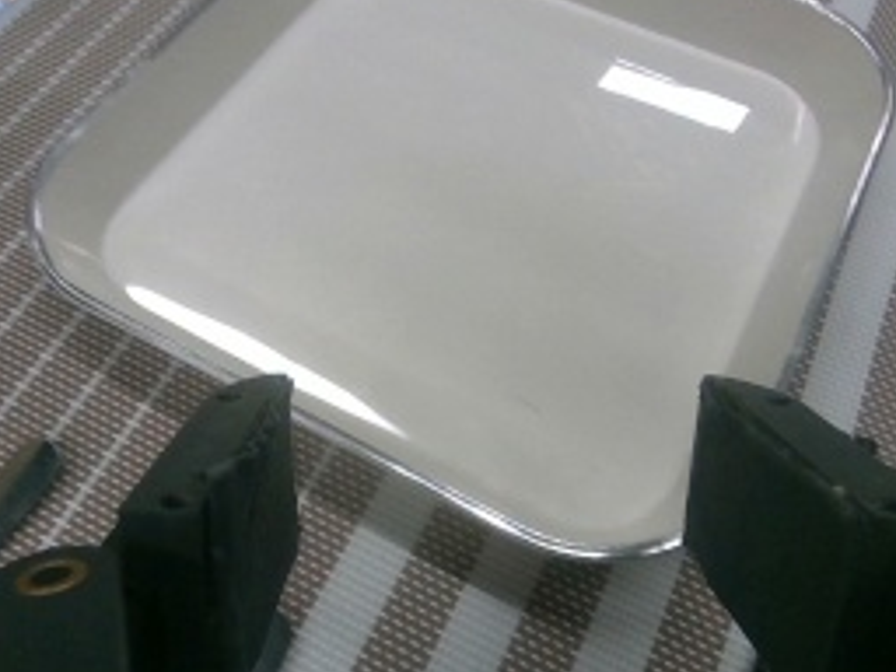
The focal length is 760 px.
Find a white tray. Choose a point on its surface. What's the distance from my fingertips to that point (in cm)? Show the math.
Where the fingertips would meet: pixel (482, 419), depth ≈ 11.2 cm
White tray: pixel (463, 190), depth ≈ 17.8 cm
Forward = object depth − fingertip depth = 17.8 − 11.2 = 6.6 cm
Right of the fingertips ≈ 0.1 cm
Down from the fingertips ≈ -5.0 cm
Total distance = √(forward² + right² + down²) = √(6.6² + 0.1² + (-5.0)²) = 8.3 cm
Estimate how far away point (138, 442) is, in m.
0.150
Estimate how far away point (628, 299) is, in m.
0.164
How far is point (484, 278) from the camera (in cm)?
16.7
